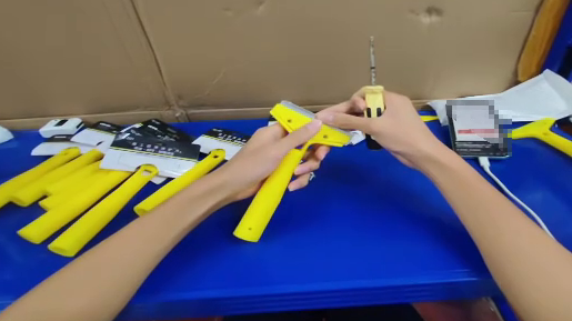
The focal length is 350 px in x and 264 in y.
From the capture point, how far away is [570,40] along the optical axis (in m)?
0.49

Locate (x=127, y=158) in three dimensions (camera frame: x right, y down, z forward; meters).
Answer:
(-0.211, -0.007, 0.504)

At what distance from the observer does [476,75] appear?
598mm

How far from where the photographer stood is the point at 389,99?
0.39 m

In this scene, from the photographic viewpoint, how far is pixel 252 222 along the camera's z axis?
39.6cm

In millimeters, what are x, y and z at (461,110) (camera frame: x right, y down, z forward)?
(299, -111, 560)

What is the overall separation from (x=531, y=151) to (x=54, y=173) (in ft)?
2.34

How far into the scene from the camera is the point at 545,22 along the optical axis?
484mm

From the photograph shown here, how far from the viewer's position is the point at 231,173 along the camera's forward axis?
388mm

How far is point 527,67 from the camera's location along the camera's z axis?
0.56 meters

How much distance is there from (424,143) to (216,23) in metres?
0.37

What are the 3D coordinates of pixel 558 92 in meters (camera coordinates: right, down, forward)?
(0.478, -0.155, 0.551)

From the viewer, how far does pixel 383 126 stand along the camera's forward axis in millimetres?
375

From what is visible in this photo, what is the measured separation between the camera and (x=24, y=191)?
1.656ft
